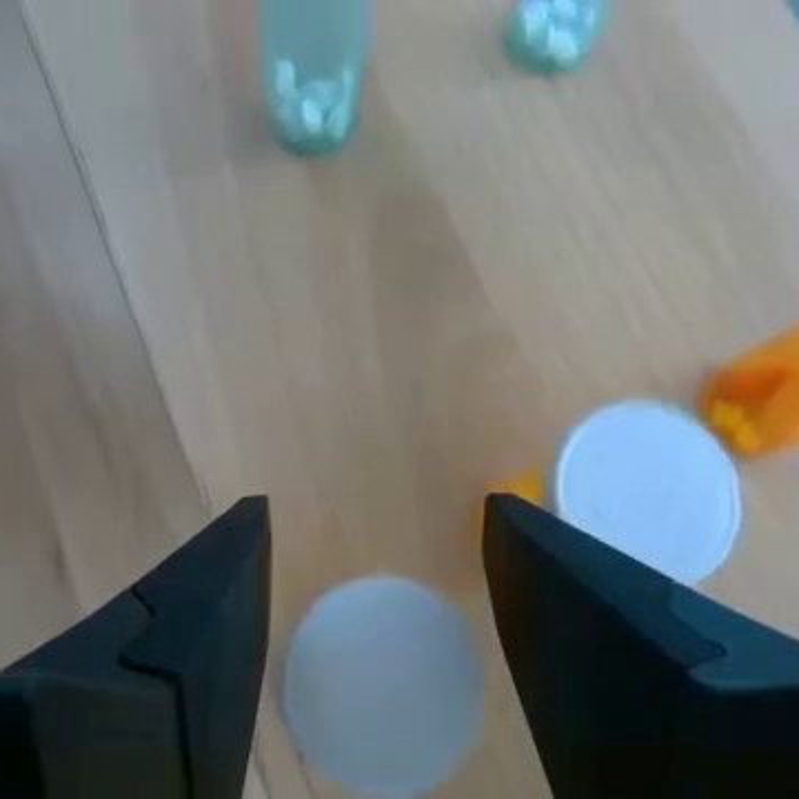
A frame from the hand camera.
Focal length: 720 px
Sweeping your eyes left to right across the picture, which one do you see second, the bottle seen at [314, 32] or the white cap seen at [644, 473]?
The white cap.
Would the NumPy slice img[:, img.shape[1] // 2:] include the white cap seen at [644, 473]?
Yes.
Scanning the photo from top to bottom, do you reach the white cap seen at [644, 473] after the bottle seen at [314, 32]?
Yes.
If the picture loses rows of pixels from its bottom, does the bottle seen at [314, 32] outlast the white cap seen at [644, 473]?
Yes.
